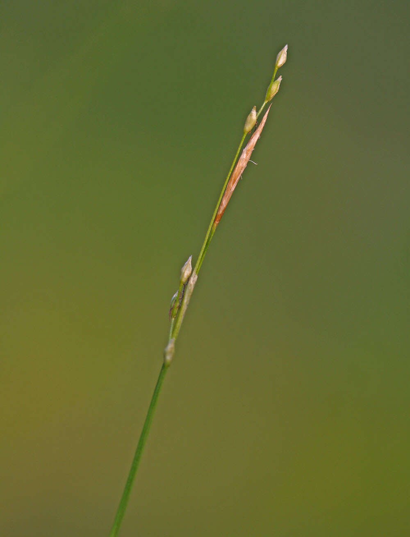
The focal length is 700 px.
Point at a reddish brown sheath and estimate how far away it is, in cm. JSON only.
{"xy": [239, 169], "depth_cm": 5.8}
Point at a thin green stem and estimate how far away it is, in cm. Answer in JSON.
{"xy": [215, 212], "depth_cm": 5.7}
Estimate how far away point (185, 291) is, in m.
0.055
